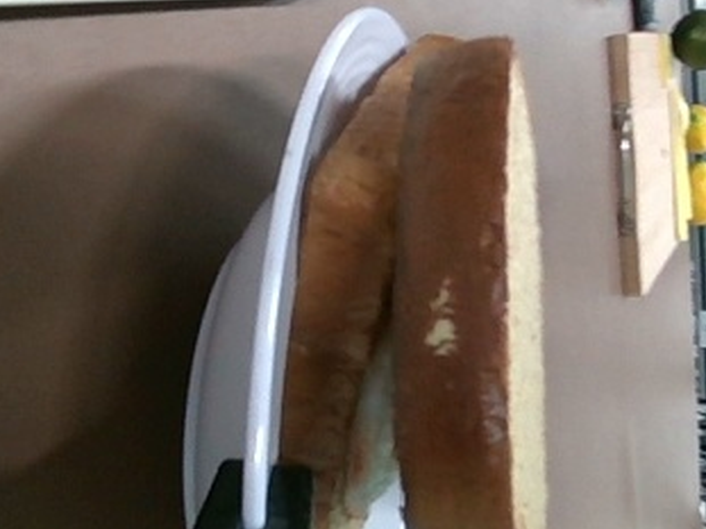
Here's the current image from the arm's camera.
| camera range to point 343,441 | 15.6 cm |
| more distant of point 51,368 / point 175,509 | Point 175,509 |
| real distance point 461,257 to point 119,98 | 10.8 cm |
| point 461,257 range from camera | 14.0 cm |
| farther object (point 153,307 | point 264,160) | Point 264,160 |
